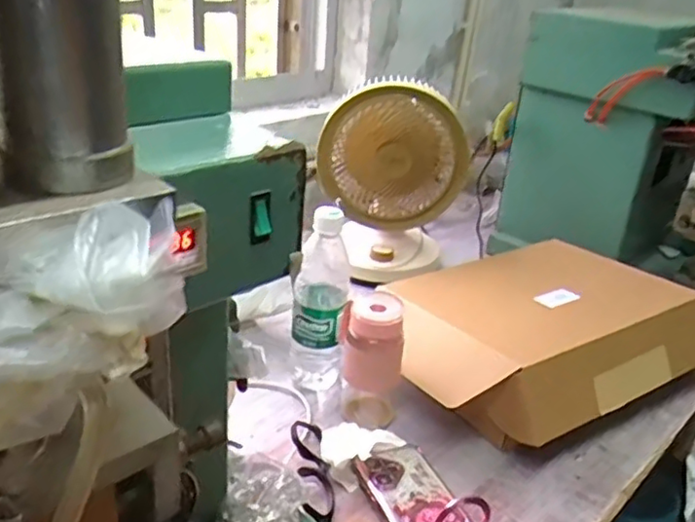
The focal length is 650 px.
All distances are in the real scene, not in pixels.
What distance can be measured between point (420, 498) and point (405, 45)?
42.14 inches

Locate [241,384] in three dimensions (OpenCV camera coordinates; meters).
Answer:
(-0.085, 0.099, 0.526)

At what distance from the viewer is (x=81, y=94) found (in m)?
0.198

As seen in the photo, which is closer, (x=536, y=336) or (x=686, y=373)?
(x=686, y=373)

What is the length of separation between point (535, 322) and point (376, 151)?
422mm

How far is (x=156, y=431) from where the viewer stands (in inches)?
10.16

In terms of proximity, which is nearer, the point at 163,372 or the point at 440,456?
the point at 163,372

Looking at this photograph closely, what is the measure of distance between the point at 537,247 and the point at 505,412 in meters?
0.468

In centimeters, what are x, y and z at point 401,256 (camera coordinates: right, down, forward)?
(9.0, -0.7, 108.7)

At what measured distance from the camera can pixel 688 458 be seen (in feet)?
2.958

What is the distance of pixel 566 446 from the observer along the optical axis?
762mm

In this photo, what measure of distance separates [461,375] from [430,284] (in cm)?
54.7

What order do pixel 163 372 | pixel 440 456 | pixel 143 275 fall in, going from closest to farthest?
1. pixel 143 275
2. pixel 163 372
3. pixel 440 456

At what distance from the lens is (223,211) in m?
0.350

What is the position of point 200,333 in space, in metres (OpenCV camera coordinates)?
(-0.097, 0.048, 0.430)

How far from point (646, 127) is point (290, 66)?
2.726ft

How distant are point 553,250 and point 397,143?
1.050 feet

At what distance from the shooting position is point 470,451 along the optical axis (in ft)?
2.458

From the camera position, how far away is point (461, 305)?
123.6cm

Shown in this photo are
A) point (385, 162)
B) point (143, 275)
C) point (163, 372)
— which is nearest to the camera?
point (143, 275)

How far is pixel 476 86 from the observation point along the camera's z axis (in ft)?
5.334

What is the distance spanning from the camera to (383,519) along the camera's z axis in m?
0.629

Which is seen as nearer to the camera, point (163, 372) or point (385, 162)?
point (163, 372)
